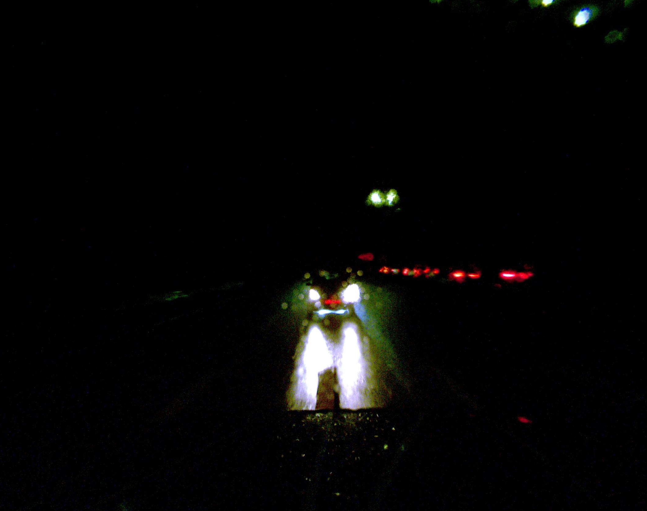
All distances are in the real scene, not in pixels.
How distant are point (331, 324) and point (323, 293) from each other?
1.08 m

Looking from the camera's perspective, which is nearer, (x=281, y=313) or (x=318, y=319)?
(x=318, y=319)

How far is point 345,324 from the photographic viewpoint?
337 inches

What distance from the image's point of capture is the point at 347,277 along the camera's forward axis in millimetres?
11156

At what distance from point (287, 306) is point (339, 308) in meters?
3.85

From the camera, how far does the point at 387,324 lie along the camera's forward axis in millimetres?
7664

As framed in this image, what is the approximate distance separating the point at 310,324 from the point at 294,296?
28.8ft

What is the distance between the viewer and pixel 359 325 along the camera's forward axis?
25.7 feet

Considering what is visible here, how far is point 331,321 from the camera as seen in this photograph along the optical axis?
9036 mm

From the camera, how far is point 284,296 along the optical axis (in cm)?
1657

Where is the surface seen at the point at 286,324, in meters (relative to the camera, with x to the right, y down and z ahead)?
(-1.11, 2.06, 8.22)

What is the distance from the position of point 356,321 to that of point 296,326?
1.80 m

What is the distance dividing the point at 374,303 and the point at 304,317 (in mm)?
4033

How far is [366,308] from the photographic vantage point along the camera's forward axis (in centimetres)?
1078

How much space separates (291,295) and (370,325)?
996 cm

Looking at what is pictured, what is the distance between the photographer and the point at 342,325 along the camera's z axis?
7.84 meters

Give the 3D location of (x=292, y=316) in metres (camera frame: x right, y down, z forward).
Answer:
(-1.08, 2.11, 9.61)

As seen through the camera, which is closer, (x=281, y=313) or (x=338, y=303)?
(x=338, y=303)

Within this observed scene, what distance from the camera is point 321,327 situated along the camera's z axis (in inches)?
342

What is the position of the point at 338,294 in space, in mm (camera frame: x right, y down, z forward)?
(495, 1315, 9264)
